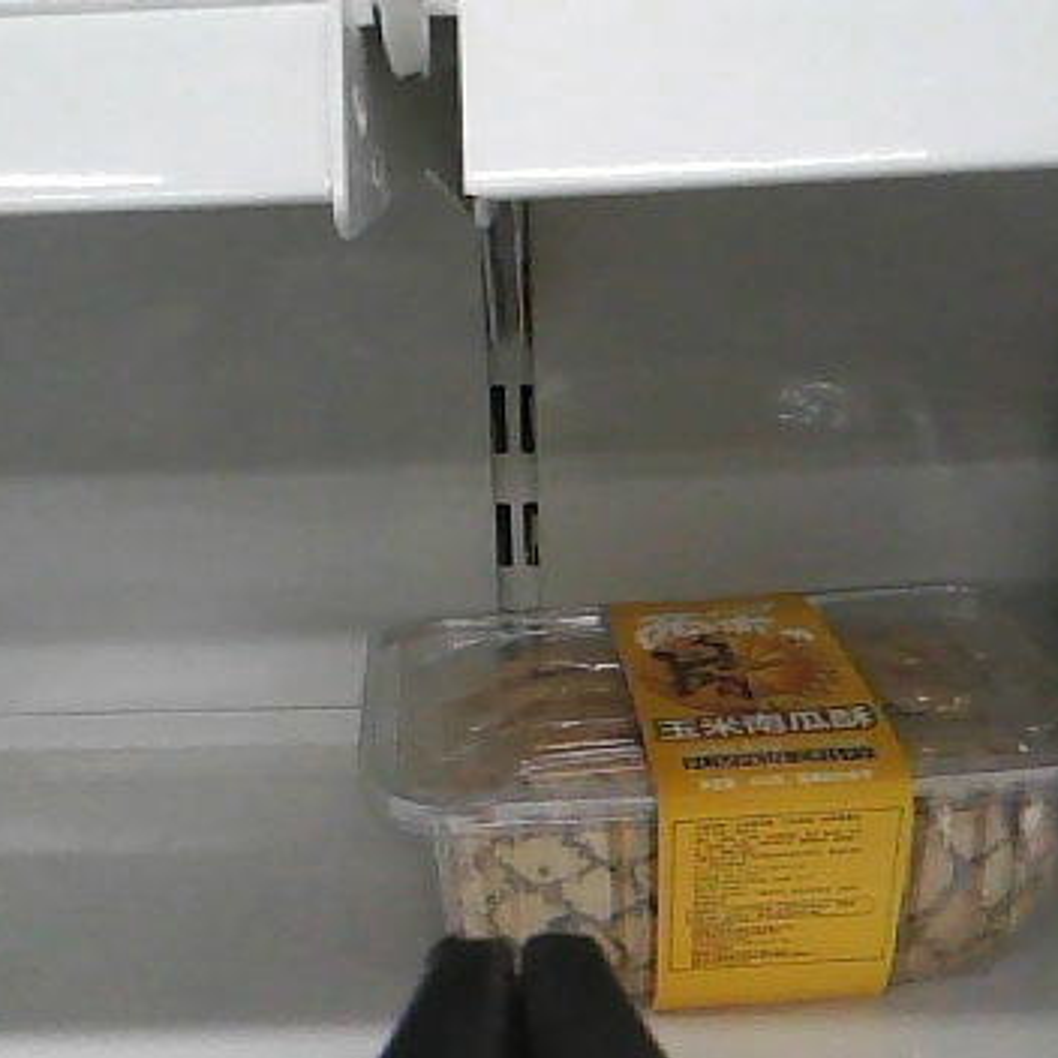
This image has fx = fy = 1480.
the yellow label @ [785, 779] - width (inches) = 3
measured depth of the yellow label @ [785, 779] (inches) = 16
